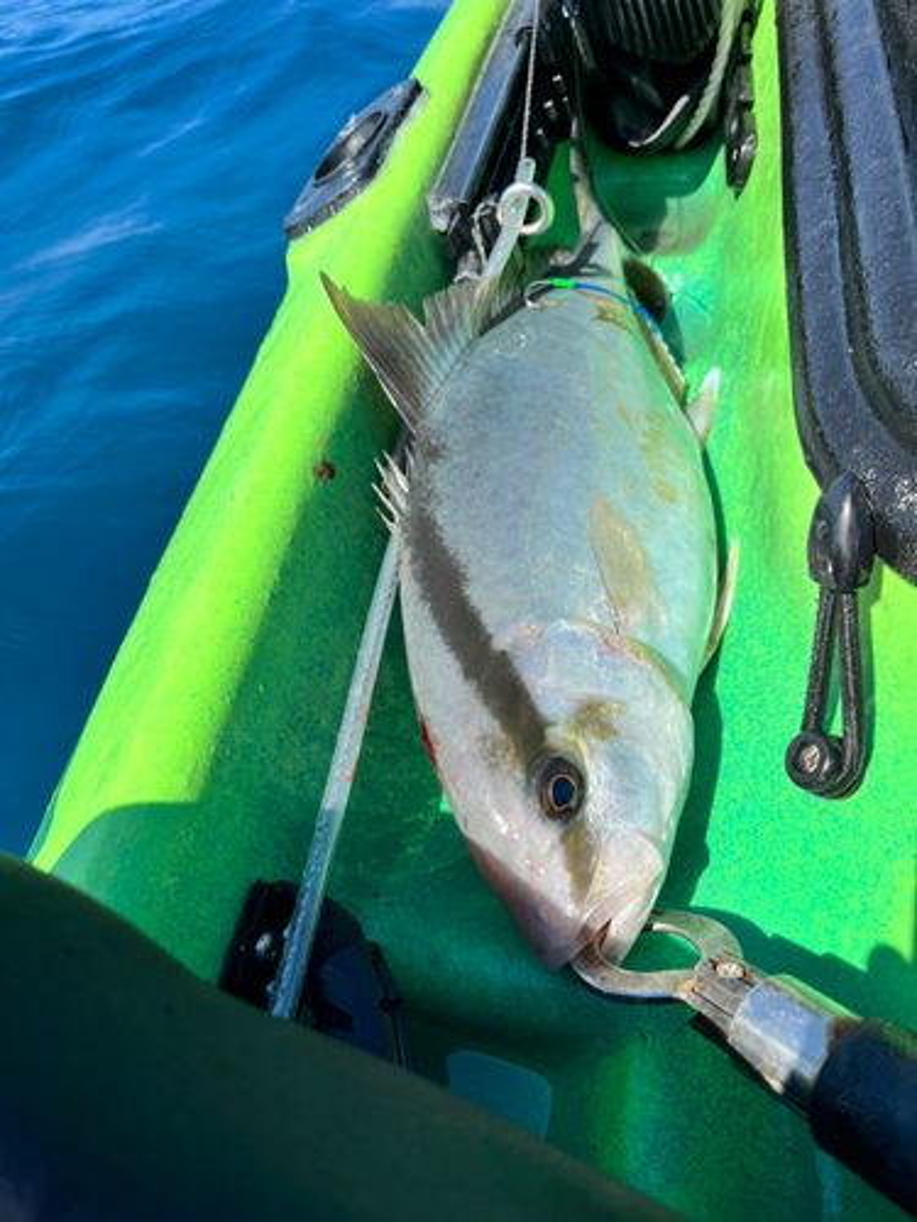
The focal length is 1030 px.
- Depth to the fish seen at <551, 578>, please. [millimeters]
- About 719 millimeters
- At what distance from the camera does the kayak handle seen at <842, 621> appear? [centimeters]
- About 63.2 centimeters
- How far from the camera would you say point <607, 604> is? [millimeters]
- About 717 millimeters
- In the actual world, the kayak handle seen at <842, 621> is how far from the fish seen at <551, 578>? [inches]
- About 7.6 inches
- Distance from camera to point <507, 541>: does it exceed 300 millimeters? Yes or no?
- Yes
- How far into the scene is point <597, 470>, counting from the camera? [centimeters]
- About 78.5 centimeters
